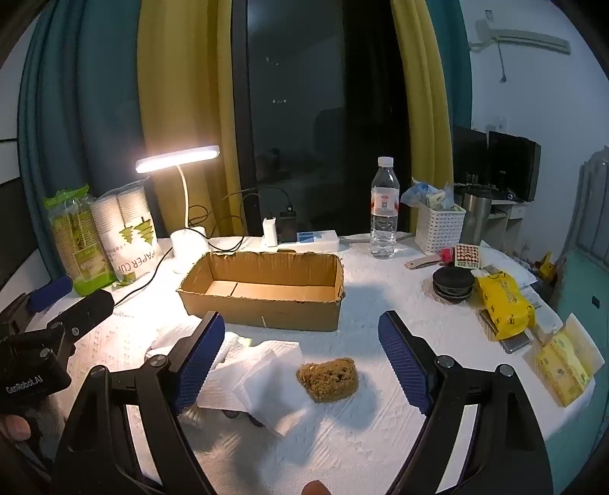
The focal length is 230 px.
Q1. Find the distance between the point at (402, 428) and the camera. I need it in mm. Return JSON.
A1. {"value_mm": 191}

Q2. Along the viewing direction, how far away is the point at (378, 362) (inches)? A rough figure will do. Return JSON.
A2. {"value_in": 11}

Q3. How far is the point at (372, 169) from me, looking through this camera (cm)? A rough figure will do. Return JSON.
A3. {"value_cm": 98}

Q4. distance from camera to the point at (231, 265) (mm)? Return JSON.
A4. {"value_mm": 448}

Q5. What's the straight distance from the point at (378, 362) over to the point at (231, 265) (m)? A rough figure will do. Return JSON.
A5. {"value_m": 0.32}

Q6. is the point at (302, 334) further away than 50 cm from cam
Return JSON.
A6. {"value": false}

